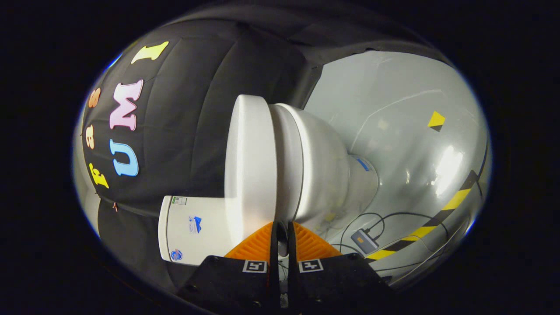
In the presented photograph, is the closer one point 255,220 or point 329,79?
point 255,220

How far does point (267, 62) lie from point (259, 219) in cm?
81.2

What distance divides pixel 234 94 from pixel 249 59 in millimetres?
239

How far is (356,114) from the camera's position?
47.8 centimetres

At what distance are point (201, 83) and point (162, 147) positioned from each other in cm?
46.1

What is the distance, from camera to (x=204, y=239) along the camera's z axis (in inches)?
13.14

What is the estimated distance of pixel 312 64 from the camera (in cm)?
68.0

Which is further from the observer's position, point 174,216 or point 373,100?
point 373,100

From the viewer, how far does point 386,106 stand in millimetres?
358

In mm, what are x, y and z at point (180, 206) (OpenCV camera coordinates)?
(-376, 181, 400)

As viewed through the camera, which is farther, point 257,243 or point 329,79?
point 329,79

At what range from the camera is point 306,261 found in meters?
0.07

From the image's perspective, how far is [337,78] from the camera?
1.852ft

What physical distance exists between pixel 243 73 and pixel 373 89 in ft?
2.00

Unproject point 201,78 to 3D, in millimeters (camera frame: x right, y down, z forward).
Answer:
(-404, -478, 495)

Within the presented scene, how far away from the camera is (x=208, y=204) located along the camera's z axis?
1.501 feet

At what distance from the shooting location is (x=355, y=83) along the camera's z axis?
1.545 ft
